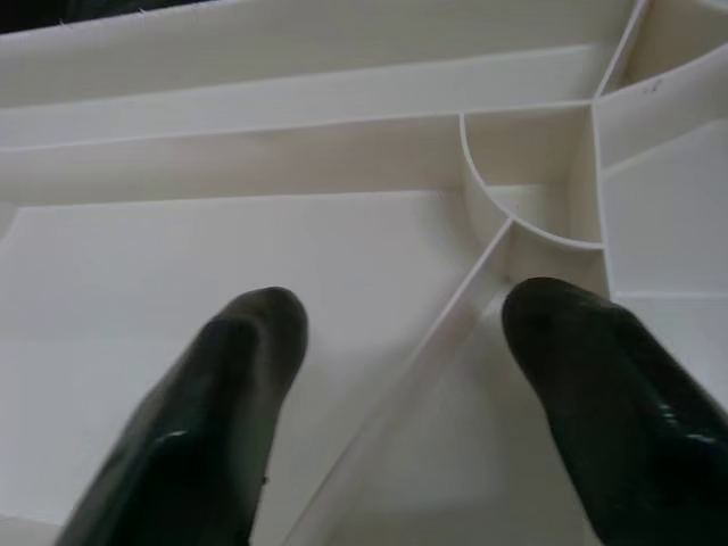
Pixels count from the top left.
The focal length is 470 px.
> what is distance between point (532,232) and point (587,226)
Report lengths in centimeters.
1.8 centimeters
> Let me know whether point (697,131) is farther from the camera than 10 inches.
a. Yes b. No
b
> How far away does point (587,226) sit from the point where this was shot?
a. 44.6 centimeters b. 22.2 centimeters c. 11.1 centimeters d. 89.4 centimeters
c
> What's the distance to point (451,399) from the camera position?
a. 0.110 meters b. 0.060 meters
a
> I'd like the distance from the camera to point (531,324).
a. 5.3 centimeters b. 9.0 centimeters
b
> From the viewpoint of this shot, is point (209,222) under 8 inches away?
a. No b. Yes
b
